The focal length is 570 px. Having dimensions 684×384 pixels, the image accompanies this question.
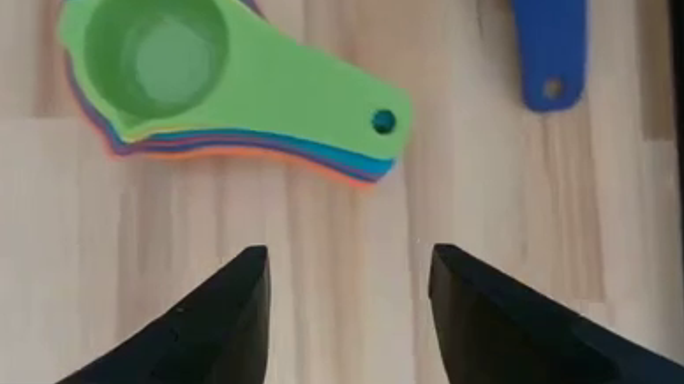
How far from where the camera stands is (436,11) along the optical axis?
28.6 cm

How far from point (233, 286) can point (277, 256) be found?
19.5 cm

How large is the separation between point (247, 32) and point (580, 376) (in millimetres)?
179

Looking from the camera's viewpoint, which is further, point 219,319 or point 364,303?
point 364,303

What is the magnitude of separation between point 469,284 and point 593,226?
0.729 feet

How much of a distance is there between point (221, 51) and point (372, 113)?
0.063 m

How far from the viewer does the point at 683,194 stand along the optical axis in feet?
0.949

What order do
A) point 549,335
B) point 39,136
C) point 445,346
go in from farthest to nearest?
point 39,136 > point 445,346 > point 549,335

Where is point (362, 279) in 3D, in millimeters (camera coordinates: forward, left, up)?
(281, -9, -42)

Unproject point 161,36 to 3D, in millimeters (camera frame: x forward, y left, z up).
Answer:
(229, 74, 64)

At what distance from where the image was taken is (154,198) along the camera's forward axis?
0.276 meters

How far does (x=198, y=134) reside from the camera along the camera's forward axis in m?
0.215

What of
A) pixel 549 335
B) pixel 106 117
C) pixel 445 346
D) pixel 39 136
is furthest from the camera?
pixel 39 136

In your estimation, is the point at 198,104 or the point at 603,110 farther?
the point at 603,110

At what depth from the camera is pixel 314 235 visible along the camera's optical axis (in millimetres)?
280

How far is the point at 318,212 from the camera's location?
0.920ft

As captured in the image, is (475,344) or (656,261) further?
(656,261)

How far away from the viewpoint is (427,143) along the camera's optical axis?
11.18 inches

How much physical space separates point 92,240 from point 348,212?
0.126 metres

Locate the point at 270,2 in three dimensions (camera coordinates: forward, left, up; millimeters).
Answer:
(281, 36, 94)

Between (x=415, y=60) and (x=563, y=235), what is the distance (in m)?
0.111

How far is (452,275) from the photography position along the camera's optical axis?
95 millimetres

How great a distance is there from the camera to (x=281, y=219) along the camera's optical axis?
279 millimetres
